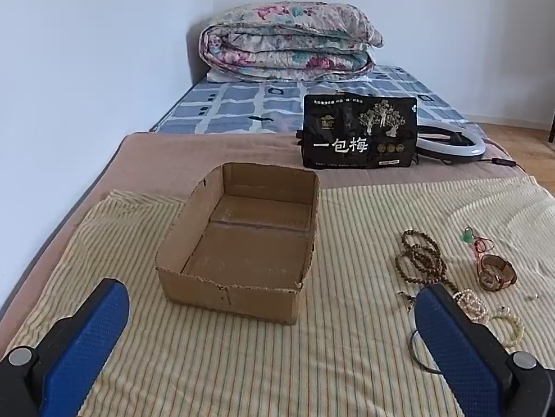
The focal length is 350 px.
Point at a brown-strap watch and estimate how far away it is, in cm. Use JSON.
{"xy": [497, 276], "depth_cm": 40.9}
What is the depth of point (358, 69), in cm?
135.8
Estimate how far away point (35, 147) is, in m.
0.472
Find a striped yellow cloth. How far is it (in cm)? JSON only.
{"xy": [267, 371], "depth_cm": 32.1}
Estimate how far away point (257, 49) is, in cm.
131.8
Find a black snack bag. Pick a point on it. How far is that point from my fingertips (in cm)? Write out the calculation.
Where the fingertips would meet: at (267, 276), depth ≈ 13.1 cm
Black snack bag: at (360, 132), depth ≈ 66.7 cm
Ahead = object depth − fingertip depth = 66.7 − 13.1 = 53.6 cm
Right of the fingertips ≈ 18.3 cm
Down from the fingertips ≈ -14.0 cm
Distance = √(ahead² + right² + down²) = √(53.6² + 18.3² + (-14.0)²) = 58.3 cm
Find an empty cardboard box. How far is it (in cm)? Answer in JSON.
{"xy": [245, 247], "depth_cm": 48.0}
